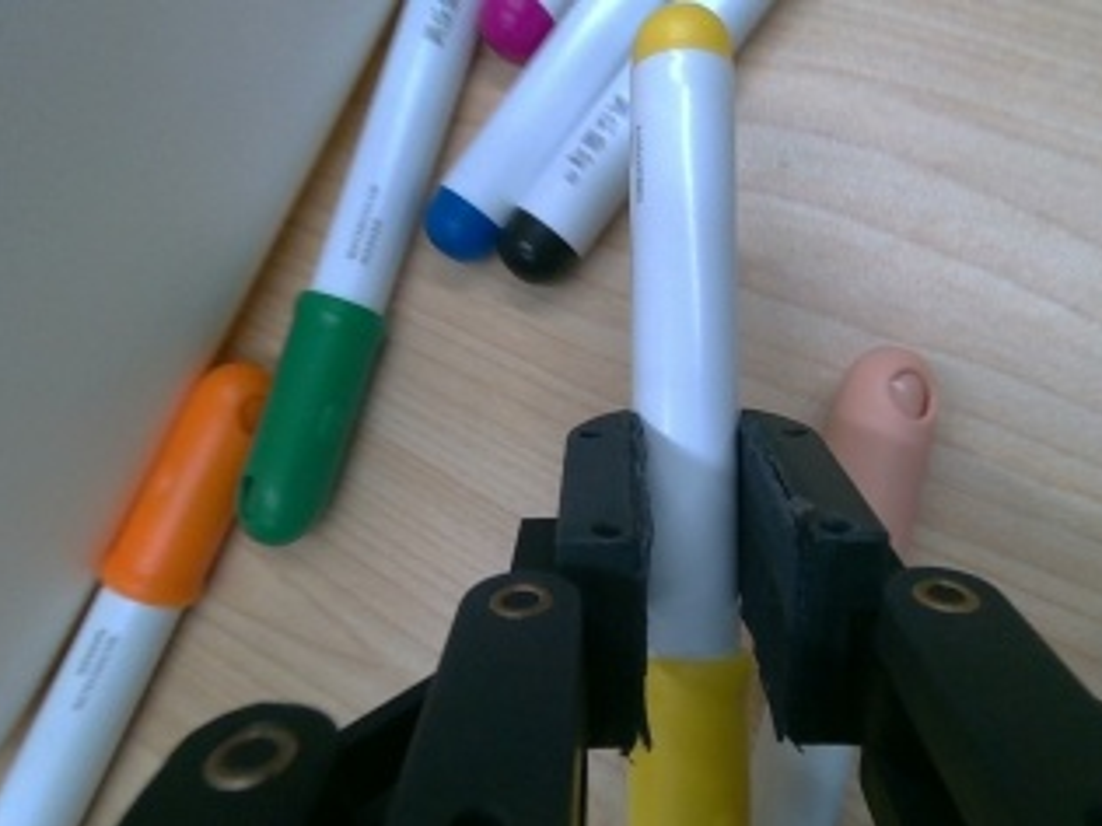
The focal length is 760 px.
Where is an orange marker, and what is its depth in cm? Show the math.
Pixel: (155, 568)
Endpoints: (100, 593), (172, 629)
Apparent span = √((172 - 100)² + (629 - 593)²) = 80 px
Physical span ≈ 1.4 cm
Distance from the camera = focal length · physical span / apparent span = 760 · 1.4 / 80 = 13.3 cm
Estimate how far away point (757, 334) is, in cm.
14.1
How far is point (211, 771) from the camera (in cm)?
5.4
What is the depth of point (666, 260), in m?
0.097
